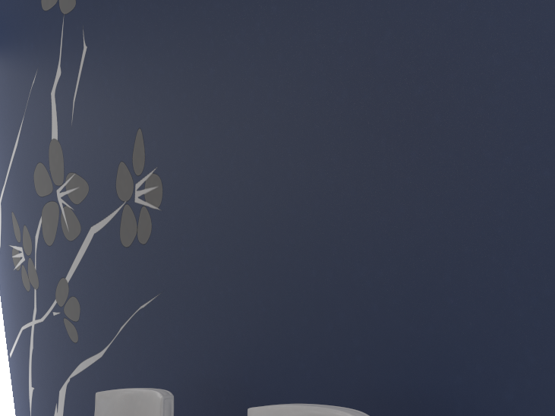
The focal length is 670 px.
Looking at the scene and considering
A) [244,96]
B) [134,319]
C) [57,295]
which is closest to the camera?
[244,96]

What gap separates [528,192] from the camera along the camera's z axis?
6.21ft

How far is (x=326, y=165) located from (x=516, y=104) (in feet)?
2.45

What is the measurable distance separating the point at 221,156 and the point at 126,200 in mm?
868

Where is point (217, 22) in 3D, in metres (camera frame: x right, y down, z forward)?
(-0.26, -0.79, 2.84)

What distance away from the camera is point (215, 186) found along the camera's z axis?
9.67 ft

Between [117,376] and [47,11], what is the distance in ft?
7.36

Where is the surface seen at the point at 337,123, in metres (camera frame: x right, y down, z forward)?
(0.21, -0.30, 2.39)

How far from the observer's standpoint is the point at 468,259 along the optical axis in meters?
2.05

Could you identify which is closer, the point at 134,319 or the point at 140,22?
the point at 140,22

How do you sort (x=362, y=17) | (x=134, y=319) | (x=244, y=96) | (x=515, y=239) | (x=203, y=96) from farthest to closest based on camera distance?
1. (x=134, y=319)
2. (x=203, y=96)
3. (x=244, y=96)
4. (x=362, y=17)
5. (x=515, y=239)

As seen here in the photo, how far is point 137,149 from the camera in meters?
3.41

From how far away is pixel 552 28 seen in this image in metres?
1.80

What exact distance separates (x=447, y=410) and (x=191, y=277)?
1391 mm

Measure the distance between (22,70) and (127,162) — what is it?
58.3 inches

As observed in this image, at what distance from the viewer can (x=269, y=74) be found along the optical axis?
8.61 ft

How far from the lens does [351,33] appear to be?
7.55 ft

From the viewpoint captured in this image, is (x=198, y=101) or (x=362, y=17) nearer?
(x=362, y=17)

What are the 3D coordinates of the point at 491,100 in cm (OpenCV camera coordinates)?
(61, -31, 194)

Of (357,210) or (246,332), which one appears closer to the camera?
(357,210)

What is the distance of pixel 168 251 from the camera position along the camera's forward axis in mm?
3271

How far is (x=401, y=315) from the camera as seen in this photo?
2.26 metres

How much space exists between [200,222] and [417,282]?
3.89 ft
